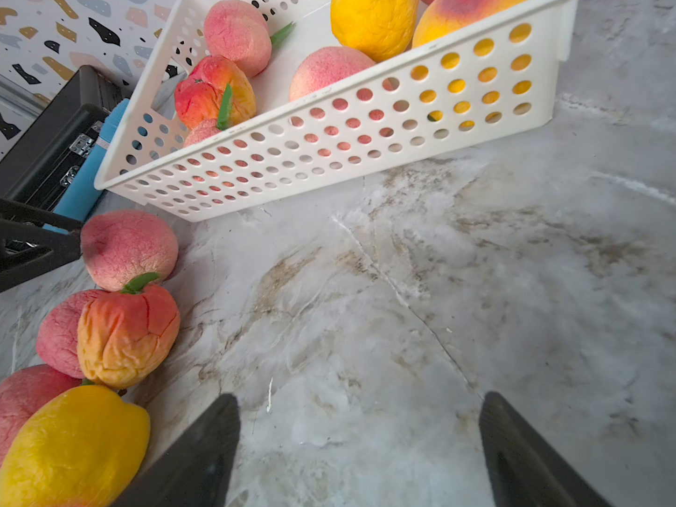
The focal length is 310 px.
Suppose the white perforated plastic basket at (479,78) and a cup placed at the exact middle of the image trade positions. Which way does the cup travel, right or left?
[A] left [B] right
B
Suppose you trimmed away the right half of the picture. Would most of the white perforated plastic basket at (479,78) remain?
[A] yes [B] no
B
